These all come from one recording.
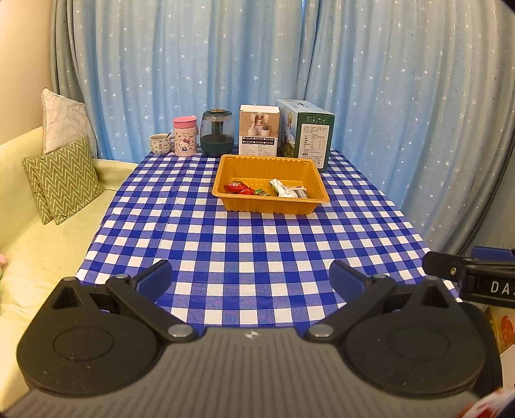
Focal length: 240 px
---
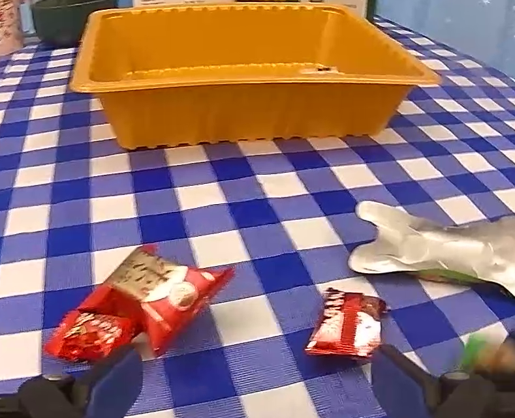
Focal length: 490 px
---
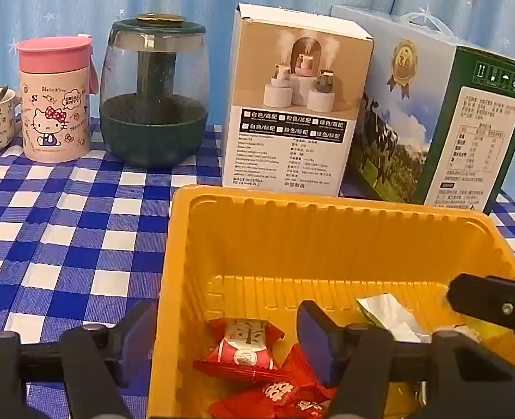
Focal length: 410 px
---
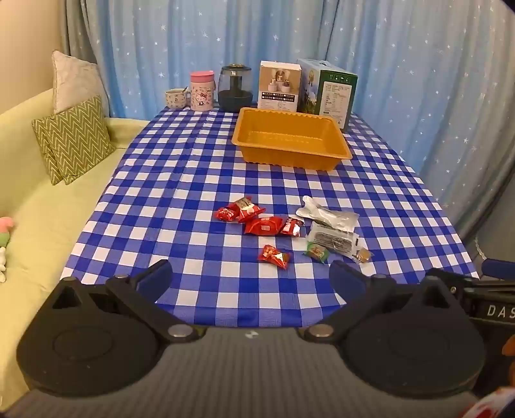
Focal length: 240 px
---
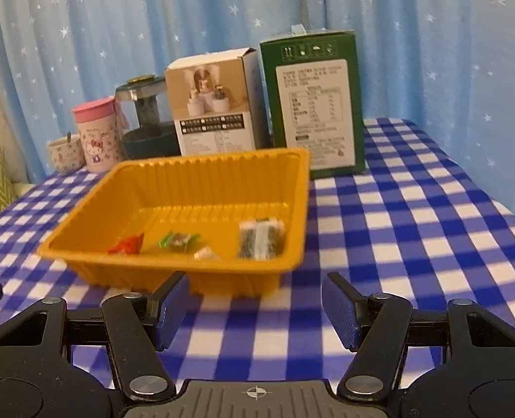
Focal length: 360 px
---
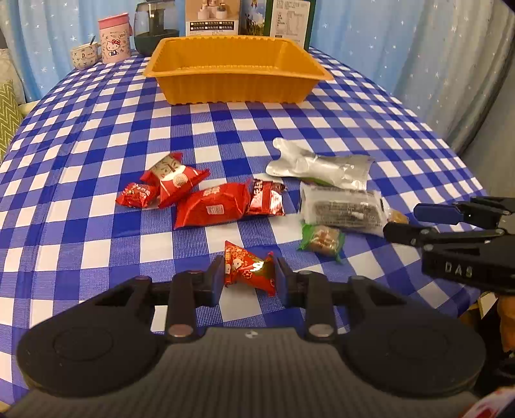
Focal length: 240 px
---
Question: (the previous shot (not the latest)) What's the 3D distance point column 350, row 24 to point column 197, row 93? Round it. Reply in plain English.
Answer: Between point column 350, row 24 and point column 197, row 93, the distance is 36 centimetres.

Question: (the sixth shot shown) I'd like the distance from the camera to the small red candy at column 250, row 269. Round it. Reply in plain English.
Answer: From the lens, the small red candy at column 250, row 269 is about 16 centimetres away.

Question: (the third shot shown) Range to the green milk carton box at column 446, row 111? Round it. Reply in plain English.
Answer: The green milk carton box at column 446, row 111 lies at roughly 33 centimetres from the camera.

